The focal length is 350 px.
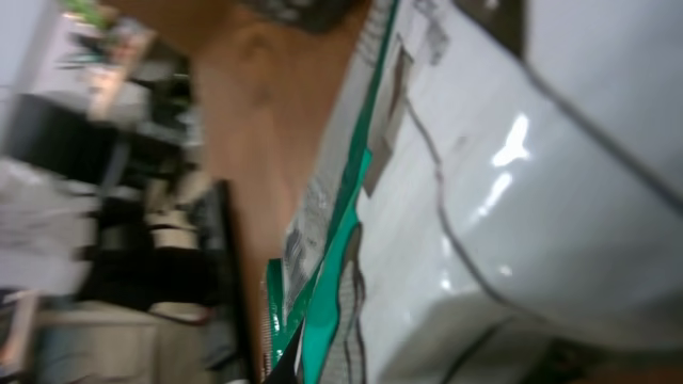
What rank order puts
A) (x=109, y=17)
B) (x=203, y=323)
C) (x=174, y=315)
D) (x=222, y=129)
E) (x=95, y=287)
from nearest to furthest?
(x=95, y=287) < (x=174, y=315) < (x=203, y=323) < (x=222, y=129) < (x=109, y=17)

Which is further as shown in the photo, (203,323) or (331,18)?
(331,18)

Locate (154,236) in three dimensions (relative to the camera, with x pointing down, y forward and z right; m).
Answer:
(0.048, 0.365, -0.195)

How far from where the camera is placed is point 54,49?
75.38 inches

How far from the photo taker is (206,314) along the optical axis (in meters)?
0.382

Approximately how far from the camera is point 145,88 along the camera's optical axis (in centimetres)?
215.4

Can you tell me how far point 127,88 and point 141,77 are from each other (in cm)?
12.3

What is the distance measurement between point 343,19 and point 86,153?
2.033 m

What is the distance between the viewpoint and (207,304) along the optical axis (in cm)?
37.7

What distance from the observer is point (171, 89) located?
2.210 metres

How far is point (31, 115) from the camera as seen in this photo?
184.9 centimetres

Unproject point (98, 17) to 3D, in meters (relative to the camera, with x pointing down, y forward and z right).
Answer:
(-0.896, 1.770, -1.237)

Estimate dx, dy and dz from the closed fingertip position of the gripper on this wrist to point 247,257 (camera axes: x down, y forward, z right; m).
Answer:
(0.047, 0.332, -0.112)

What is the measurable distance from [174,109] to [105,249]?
84.49 inches

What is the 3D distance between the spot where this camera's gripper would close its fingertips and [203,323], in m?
0.346

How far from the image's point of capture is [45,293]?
0.292m

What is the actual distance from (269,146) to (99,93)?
6.503 ft

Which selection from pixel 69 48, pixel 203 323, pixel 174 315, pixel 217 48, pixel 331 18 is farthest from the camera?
pixel 69 48

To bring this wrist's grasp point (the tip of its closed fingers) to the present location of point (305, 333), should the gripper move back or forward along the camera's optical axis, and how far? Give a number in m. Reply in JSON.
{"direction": "back", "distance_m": 0.024}

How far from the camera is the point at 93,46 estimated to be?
182.4cm

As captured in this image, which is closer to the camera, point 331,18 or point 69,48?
point 331,18

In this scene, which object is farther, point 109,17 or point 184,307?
point 109,17

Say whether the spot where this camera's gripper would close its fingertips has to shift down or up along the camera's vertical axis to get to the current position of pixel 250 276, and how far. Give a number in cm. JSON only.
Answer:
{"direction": "down", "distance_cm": 6.7}

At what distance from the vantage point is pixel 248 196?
0.463 meters

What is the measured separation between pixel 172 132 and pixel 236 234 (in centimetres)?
198.7

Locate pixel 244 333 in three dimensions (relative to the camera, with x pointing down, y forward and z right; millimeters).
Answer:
(155, 376, -102)

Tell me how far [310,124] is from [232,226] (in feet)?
0.581
